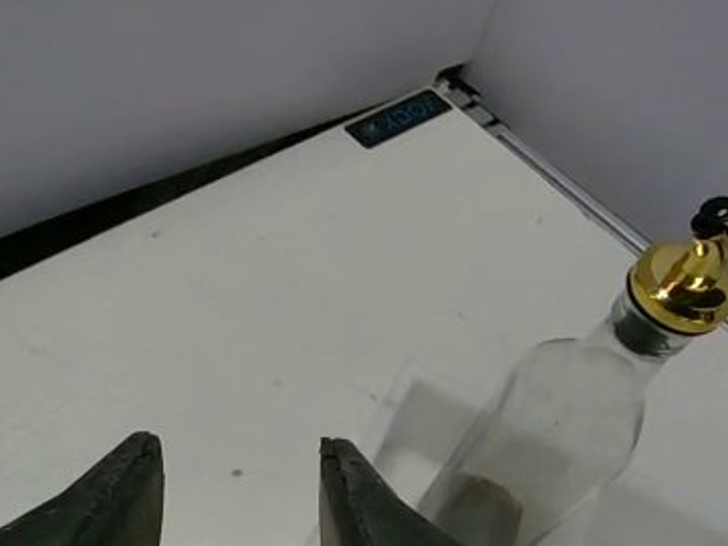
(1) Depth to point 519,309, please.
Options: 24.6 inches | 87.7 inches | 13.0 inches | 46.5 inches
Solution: 24.6 inches
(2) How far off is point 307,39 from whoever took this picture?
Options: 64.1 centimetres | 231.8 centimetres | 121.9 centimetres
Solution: 64.1 centimetres
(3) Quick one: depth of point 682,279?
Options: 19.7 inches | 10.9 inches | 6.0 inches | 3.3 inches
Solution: 10.9 inches
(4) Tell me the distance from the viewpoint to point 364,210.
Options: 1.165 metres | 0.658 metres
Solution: 0.658 metres
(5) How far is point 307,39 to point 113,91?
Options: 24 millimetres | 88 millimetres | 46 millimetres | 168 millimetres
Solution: 168 millimetres
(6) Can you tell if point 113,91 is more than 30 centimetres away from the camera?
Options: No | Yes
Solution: Yes
